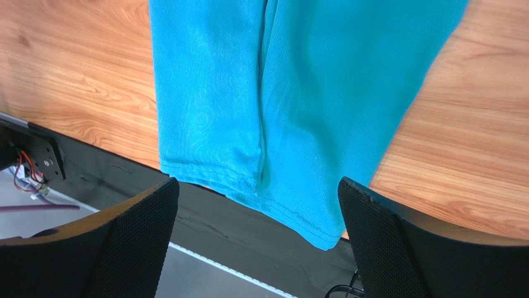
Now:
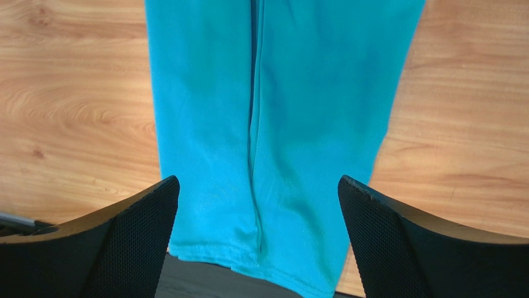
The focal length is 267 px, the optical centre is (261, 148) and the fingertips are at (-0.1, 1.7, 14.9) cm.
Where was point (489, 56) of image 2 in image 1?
out of view
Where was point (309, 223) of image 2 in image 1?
[324, 149]
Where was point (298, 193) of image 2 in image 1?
[316, 107]
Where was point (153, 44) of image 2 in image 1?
out of view
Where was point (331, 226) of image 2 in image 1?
[351, 156]
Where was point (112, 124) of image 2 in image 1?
[100, 4]
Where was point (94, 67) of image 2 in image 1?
out of view
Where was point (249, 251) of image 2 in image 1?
[248, 175]
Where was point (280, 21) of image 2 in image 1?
out of view
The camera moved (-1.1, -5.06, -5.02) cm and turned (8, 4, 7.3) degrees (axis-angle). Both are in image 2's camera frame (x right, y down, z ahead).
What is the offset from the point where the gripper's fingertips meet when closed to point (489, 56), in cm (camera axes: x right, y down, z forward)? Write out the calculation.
In image 1: out of view, so can't triangulate
Depth ≈ 18.4 cm
Right of the camera ≈ 15.9 cm
Down from the camera ≈ -6.4 cm
Offset = (right, down, depth) - fingertips = (15.9, -6.4, 18.4) - (-0.1, 1.7, 14.9) = (16.0, -8.1, 3.5) cm
Between the fingers? no
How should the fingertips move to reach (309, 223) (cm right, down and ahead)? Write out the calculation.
In image 1: (324, 149)
Lens distortion: small
With the camera's turn undone = (324, 149) rotated by (-8, -4, -7.3) degrees = (307, 179)
Shift in y = 179 - 223 = -44 px
Pixels from centre = 179 - 148 = 31 px
Depth = (focal length · move down - pixels from centre · move ahead) / shift = (267 · (-5.06) - 31 · (-5.02)) / (-44) = (-1351.02 - (-155.62)) / (-44) = -1195.4 / (-44) = 27.2 cm
Right of the camera = (x - centre x) · depth / focal length = (309 - 261) · 27.2 / 267 = 4.9 cm
Down from the camera = (y - centre y) · depth / focal length = (223 - 148) · 27.2 / 267 = 7.6 cm
Offset = (right, down, depth) - fingertips = (4.9, 7.6, 27.2) - (-0.1, 1.7, 14.9) = (5.0, 5.9, 12.3) cm
Between the fingers? no
